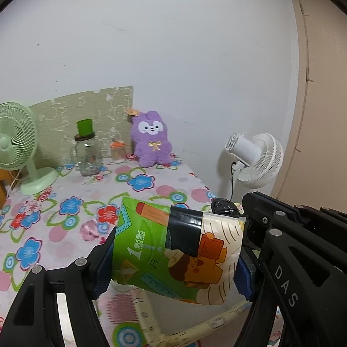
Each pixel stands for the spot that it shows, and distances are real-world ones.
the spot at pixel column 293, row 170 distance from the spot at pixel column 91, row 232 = 1.234 metres
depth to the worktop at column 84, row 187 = 0.454 metres
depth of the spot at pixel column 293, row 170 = 0.953 metres
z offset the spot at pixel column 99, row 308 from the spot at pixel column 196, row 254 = 0.093 metres
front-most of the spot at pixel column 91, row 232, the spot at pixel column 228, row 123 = the spot at pixel column 91, row 232
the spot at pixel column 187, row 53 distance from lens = 0.550 metres
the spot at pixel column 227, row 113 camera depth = 0.754 metres
